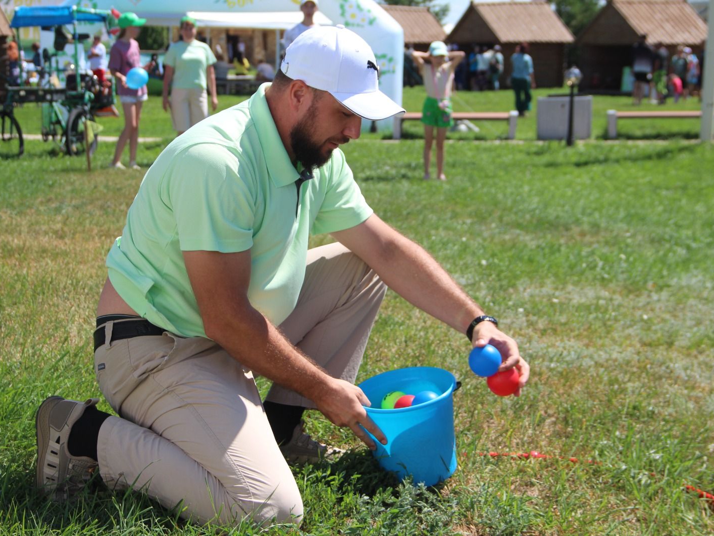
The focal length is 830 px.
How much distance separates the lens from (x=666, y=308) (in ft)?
18.3

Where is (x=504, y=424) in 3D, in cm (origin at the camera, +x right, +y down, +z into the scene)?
(62, 66, 346)

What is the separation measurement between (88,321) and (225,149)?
6.94ft

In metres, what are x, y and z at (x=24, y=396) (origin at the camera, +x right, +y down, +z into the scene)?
(-1.27, 0.49, 3.14)

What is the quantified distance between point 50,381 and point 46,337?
635 millimetres

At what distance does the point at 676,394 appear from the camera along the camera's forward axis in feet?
13.4

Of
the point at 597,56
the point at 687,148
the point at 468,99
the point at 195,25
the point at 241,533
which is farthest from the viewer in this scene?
the point at 597,56

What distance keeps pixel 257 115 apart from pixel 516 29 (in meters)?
39.4

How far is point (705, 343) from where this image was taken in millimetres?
4926

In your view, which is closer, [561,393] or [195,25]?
[561,393]

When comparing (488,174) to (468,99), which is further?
(468,99)

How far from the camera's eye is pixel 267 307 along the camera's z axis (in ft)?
8.79

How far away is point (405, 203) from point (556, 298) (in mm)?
3191

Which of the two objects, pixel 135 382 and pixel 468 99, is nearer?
pixel 135 382

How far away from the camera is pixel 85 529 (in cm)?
233

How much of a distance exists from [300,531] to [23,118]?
59.5ft

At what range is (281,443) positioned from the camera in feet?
9.87

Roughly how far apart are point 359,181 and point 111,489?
25.5 feet

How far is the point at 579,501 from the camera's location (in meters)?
2.87

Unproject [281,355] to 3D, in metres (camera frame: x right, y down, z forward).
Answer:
(-0.23, 0.26, 2.50)

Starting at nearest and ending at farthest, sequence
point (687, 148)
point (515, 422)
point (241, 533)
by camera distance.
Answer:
point (241, 533) → point (515, 422) → point (687, 148)

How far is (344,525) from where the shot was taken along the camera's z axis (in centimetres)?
259

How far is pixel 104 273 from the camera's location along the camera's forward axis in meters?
5.16
